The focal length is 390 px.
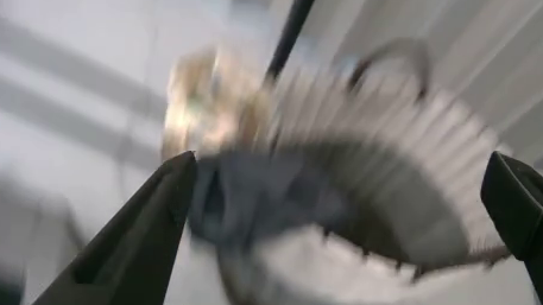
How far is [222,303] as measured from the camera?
76.0 centimetres

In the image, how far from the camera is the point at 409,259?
0.782 meters

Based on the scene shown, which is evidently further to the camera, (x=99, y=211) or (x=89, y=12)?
(x=89, y=12)

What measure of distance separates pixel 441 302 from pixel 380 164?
1.434 ft

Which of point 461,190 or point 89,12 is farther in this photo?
point 89,12

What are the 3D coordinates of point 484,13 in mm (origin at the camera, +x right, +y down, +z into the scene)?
(606, -399, 1055)

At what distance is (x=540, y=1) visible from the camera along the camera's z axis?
3.214ft

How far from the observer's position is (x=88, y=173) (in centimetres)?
83.5

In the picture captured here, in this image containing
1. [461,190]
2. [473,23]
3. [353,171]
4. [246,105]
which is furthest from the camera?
[473,23]

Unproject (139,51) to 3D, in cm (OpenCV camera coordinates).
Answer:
(-35.4, -27.2, 109.0)

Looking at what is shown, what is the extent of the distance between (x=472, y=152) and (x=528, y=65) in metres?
0.676

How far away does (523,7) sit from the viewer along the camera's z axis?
3.287 ft

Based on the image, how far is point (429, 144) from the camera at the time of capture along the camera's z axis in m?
0.704

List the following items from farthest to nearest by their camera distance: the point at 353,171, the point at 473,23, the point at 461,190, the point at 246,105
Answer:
1. the point at 473,23
2. the point at 353,171
3. the point at 461,190
4. the point at 246,105

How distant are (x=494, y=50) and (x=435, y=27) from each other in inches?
7.65

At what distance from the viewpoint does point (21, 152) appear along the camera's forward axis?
81.7 cm

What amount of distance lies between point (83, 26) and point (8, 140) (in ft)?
1.305

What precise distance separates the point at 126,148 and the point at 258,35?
63.3 cm

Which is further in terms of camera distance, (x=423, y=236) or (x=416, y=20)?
(x=416, y=20)

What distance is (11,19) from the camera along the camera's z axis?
3.311ft

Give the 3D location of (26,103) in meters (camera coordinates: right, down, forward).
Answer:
(-0.524, -0.103, 0.882)

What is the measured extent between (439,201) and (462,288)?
0.411 meters

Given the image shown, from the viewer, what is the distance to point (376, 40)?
4.019 feet
